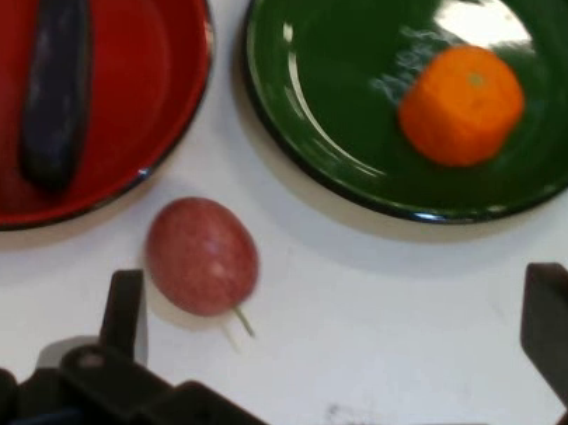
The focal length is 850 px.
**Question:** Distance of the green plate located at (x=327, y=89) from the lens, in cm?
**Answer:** 53.2 cm

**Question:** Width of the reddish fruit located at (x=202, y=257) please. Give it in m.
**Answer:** 0.066 m

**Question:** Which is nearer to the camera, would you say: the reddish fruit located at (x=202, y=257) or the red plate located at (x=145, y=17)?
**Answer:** The reddish fruit

